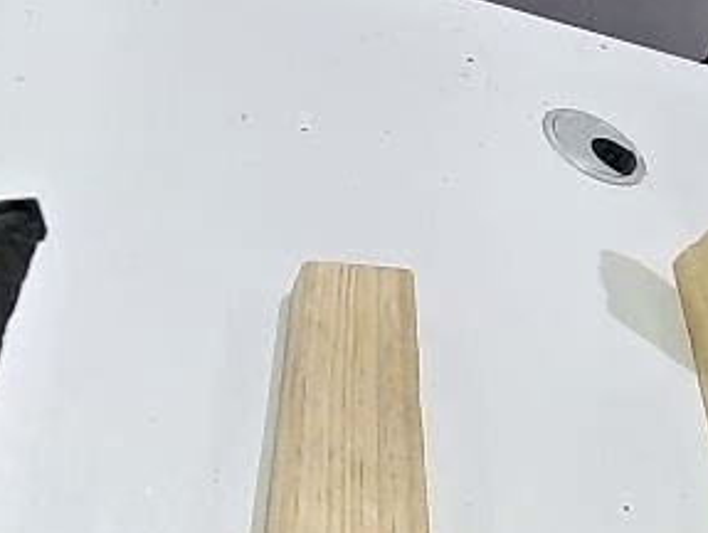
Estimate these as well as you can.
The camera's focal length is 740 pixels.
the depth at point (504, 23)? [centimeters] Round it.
It's roughly 45 centimeters from the lens.
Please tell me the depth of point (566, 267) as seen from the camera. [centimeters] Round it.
The depth is 30 centimeters.
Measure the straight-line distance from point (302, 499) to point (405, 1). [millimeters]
Just about 322 millimeters.
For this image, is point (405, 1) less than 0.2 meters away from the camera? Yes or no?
No.
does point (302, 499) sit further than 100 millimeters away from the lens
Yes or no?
Yes.
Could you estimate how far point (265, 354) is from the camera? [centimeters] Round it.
23 centimeters or so.
